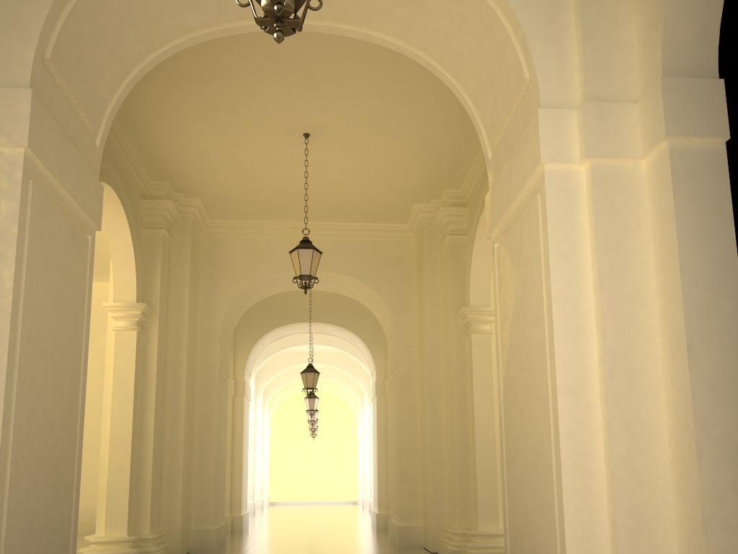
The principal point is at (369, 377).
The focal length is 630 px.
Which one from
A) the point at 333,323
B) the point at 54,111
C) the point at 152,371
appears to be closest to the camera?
the point at 54,111

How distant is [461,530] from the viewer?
10638 mm

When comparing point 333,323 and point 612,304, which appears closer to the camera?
point 612,304

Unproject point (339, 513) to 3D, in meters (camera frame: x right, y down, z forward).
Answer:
(-1.14, 5.30, 24.74)

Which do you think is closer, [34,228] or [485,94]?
[34,228]

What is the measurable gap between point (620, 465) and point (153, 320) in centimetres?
876

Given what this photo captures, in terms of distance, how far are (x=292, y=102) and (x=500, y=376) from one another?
5556mm

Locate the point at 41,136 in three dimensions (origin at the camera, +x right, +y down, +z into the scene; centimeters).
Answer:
(-230, -169, 444)

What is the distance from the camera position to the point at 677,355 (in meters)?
4.10

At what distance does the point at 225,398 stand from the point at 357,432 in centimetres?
2048

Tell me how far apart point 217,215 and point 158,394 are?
4007 millimetres

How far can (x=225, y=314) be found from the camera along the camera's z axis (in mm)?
12868

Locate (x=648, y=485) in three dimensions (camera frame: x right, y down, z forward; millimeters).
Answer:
(1838, 704, 4142)

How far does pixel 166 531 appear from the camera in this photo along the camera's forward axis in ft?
36.4

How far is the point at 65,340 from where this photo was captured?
16.3 ft

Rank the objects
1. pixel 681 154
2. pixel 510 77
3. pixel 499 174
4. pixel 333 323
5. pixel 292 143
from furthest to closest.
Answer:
pixel 333 323, pixel 292 143, pixel 499 174, pixel 510 77, pixel 681 154

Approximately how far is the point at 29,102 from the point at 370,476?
22625 mm

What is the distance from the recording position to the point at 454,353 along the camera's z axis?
1123 centimetres

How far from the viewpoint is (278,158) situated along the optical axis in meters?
10.5

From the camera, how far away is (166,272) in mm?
11437

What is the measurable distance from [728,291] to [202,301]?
1046 centimetres

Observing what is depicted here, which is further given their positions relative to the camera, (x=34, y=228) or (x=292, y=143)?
(x=292, y=143)

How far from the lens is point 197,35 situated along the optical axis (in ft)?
19.4
